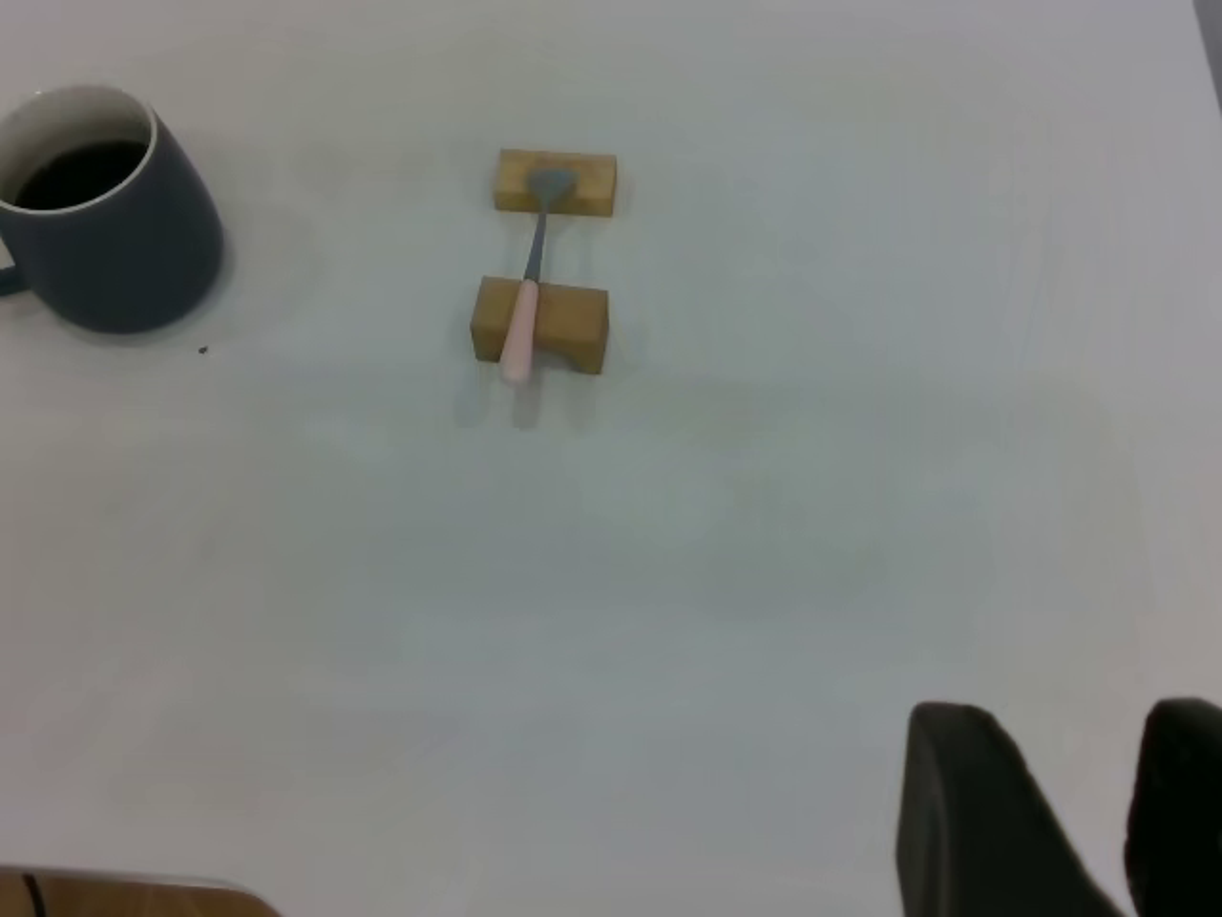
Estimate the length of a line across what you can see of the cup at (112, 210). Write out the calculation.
Physical span ≈ 11.1 cm
Endpoints: (112, 88), (112, 333)
Span in pixels = 333 - 88 = 245 px
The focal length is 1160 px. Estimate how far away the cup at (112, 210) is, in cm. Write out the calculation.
Depth = focal length × physical span / span in pixels = 1160 × 11.1 / 245 = 52.6 cm
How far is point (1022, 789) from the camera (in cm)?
10.4
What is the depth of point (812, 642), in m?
0.487
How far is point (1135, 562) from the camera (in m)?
0.505
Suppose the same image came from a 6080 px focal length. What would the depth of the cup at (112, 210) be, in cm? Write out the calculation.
Depth = focal length × physical span / span in pixels = 6080 × 11.1 / 245 = 275.5 cm
